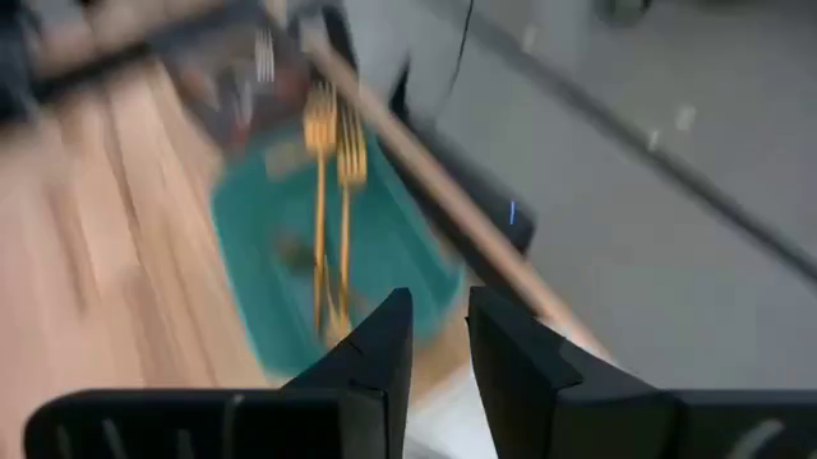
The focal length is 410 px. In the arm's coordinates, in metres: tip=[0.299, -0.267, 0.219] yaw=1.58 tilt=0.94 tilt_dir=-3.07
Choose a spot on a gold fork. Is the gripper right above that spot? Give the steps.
Gold fork: pixel (322, 102)
Spot straight below the gripper: (449, 426)
Error right in the image ≈ -0.097 m
Error up in the image ≈ 0.251 m
Image right, in the arm's axes = (cos(yaw), sin(yaw)) = (cos(1.58), sin(1.58)) = (-0.009, 1.000)
Image up, in the arm's axes = (-sin(yaw), cos(yaw)) = (-1.000, -0.009)
Move = error right × image right + error up × image up = -0.097 × (-0.009, 1.000) + 0.251 × (-1.000, -0.009) = (-0.250, -0.099) m
Target = tip + move = (0.299, -0.267) + (-0.250, -0.099) = (0.049, -0.366) m
Length of the move = √((-0.250)² + (-0.099)²) = 0.269 m
Lined up (within 0.02 m)? 0.269 ≥ 0.02, so no
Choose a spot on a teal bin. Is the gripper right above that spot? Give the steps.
Teal bin: pixel (264, 190)
Spot straight below the gripper: (449, 426)
Error right in the image ≈ -0.148 m
Error up in the image ≈ 0.182 m
Image right, in the arm's axes = (cos(yaw), sin(yaw)) = (cos(1.58), sin(1.58)) = (-0.009, 1.000)
Image up, in the arm's axes = (-sin(yaw), cos(yaw)) = (-1.000, -0.009)
Move = error right × image right + error up × image up = -0.148 × (-0.009, 1.000) + 0.182 × (-1.000, -0.009) = (-0.181, -0.150) m
Target = tip + move = (0.299, -0.267) + (-0.181, -0.150) = (0.118, -0.417) m
Length of the move = √((-0.181)² + (-0.150)²) = 0.235 m
Lined up (within 0.02 m)? 0.235 ≥ 0.02, so no
